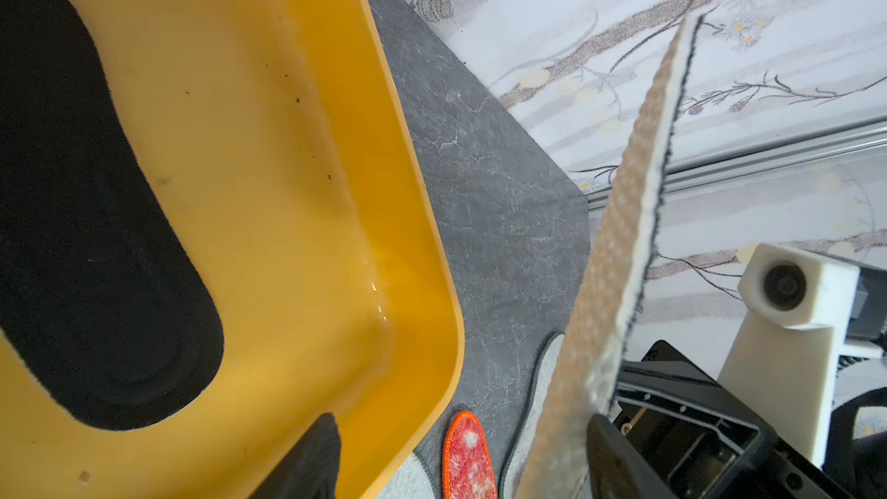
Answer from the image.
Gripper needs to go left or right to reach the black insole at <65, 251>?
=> left
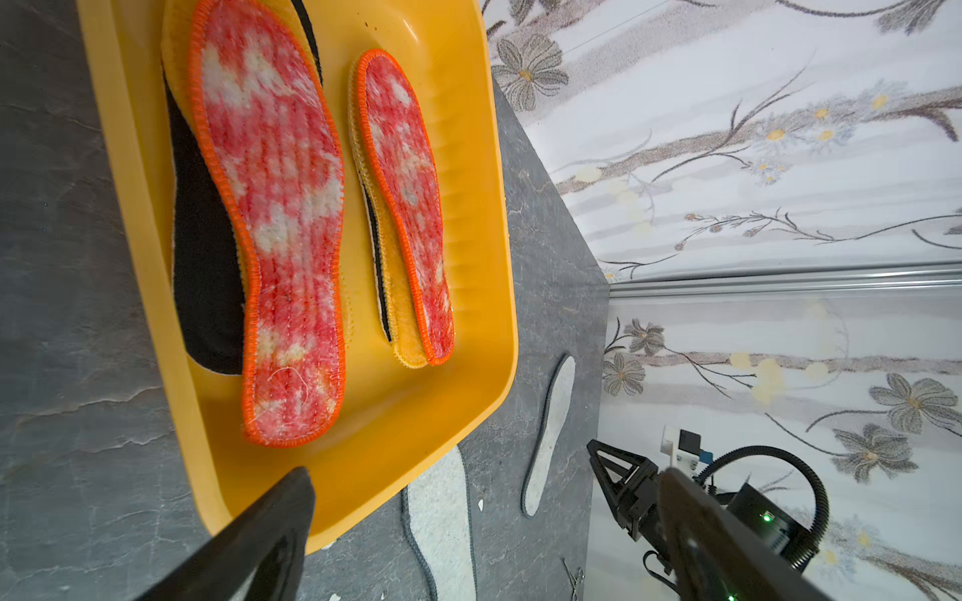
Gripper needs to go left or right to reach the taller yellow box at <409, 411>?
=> left
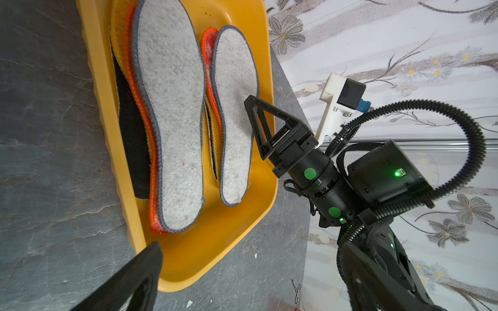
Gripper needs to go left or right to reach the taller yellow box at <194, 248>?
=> left
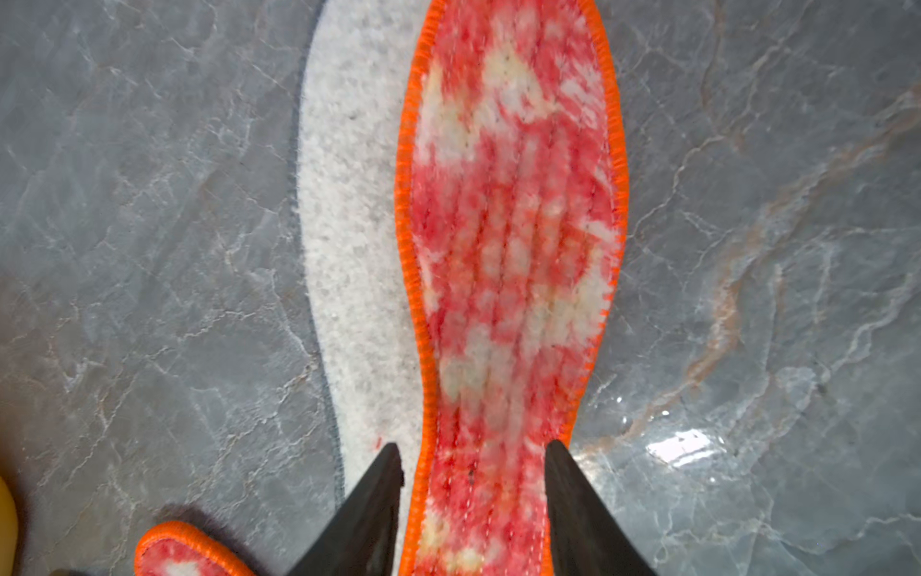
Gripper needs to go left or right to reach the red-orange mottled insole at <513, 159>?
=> right
